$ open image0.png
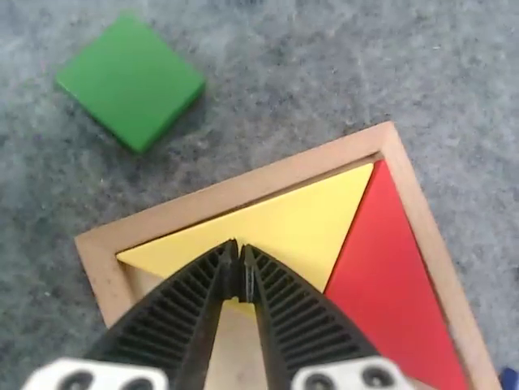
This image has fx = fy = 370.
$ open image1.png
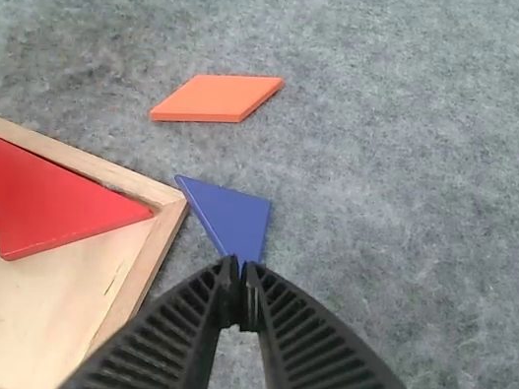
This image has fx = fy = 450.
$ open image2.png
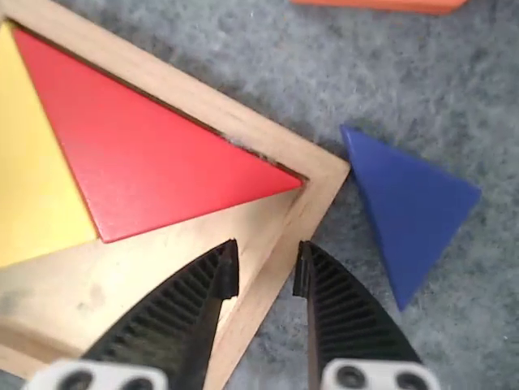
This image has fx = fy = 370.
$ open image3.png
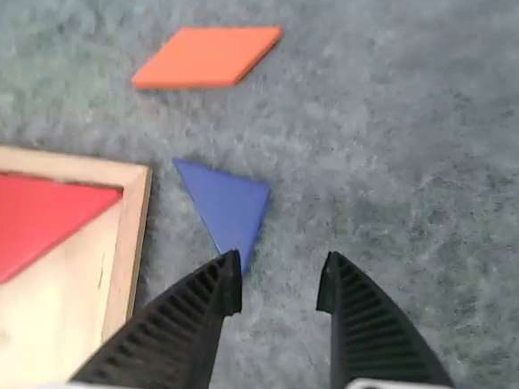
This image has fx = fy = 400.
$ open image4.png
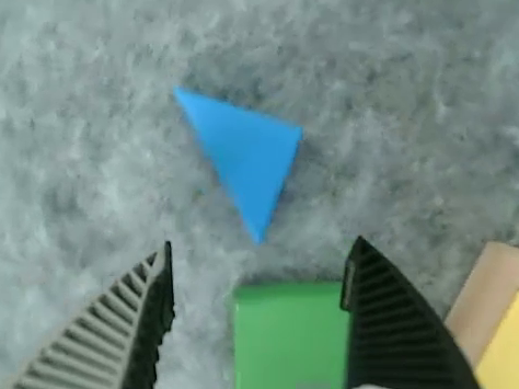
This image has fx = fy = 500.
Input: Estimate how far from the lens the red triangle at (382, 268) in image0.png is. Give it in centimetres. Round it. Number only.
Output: 15
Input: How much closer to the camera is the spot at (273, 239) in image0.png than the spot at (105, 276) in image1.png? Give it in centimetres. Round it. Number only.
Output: 6
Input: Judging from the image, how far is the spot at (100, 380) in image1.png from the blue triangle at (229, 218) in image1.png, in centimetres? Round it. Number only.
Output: 13
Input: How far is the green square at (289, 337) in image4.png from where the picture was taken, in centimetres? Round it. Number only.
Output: 14
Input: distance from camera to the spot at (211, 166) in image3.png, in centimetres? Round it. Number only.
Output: 20
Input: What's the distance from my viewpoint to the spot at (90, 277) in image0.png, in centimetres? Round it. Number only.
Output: 13
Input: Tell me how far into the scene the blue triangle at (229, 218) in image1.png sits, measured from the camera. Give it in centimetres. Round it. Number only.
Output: 22
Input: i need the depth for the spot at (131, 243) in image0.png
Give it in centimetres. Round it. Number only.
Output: 14
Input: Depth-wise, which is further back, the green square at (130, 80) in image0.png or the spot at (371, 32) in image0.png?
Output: spot at (371, 32) in image0.png
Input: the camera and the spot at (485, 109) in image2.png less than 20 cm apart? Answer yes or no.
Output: Yes.
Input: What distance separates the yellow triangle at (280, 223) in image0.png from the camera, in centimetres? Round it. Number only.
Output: 15
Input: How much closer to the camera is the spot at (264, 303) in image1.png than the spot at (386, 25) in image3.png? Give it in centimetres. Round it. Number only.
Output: 10
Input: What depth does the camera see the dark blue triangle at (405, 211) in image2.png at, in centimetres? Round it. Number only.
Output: 12
